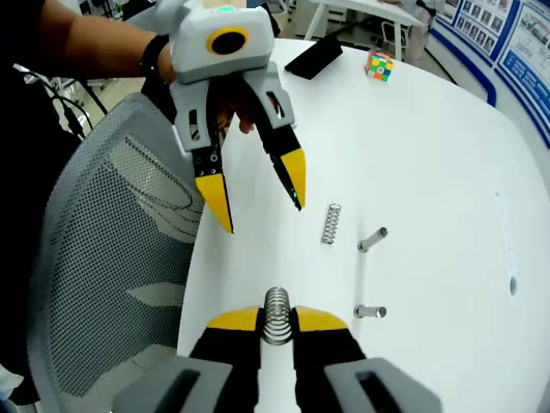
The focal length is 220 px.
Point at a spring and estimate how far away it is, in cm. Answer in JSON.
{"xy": [330, 227], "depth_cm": 26.9}
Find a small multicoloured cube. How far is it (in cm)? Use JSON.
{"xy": [379, 67], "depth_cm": 41.2}
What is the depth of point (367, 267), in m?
0.25
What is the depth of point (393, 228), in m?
0.27
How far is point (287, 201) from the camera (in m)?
0.29
